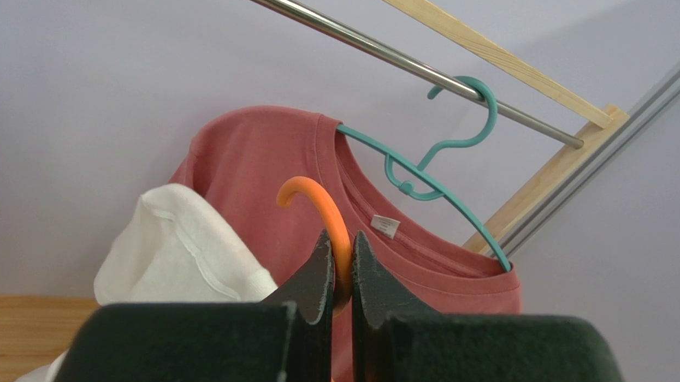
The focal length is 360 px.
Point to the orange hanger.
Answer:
(321, 210)

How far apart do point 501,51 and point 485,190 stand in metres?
0.45

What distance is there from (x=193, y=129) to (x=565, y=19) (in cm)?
50.6

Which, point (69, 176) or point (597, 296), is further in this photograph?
point (597, 296)

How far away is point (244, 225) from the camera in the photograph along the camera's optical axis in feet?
1.18

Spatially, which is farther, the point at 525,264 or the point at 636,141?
the point at 525,264

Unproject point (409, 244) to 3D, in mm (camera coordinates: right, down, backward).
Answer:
(71, 54, -355)

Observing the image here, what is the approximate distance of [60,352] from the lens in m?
0.50

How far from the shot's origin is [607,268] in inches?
23.83

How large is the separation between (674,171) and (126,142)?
0.81 metres

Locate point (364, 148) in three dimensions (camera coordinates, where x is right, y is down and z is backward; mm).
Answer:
(35, -62, -517)

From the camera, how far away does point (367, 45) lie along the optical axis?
214 mm

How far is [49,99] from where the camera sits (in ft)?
1.22

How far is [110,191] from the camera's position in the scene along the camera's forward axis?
1.498 feet

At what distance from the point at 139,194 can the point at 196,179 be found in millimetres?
157

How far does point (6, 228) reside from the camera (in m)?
0.45

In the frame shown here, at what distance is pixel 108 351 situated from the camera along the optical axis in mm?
32

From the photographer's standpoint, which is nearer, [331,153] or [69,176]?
[331,153]
